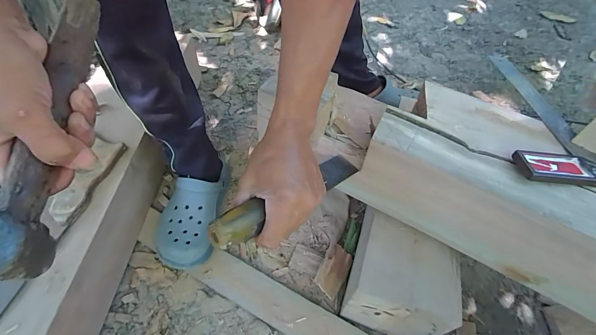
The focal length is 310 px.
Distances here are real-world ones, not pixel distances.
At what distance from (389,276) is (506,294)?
34.1cm

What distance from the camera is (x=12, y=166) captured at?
211 millimetres

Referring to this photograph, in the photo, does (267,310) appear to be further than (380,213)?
Yes

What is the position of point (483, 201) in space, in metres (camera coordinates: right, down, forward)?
(0.212, 0.039, 0.356)

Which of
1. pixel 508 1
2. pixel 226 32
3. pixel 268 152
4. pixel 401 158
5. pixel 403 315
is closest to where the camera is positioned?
pixel 268 152

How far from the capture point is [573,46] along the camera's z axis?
44.22 inches

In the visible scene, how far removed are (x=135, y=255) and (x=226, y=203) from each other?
20.6cm

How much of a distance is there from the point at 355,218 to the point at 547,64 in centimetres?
92.3

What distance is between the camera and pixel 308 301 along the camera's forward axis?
574 millimetres

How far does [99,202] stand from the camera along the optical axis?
0.52 meters

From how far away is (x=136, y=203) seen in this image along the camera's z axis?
0.62m

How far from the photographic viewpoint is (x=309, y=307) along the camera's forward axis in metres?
0.57

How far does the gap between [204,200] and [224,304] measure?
0.20m

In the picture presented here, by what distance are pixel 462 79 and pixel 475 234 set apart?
2.516 feet

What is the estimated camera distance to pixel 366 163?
424 mm

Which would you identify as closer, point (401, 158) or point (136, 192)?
point (401, 158)

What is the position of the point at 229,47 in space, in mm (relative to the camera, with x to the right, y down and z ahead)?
(-225, -398, 1027)

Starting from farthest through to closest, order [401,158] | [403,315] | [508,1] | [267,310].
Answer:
[508,1] > [267,310] > [403,315] > [401,158]

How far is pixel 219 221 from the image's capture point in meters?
0.27

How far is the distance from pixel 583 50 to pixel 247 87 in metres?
1.21

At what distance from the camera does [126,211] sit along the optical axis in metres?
0.59

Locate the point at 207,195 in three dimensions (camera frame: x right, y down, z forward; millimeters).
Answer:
(-181, 56, 622)

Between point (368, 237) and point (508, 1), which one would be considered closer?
point (368, 237)
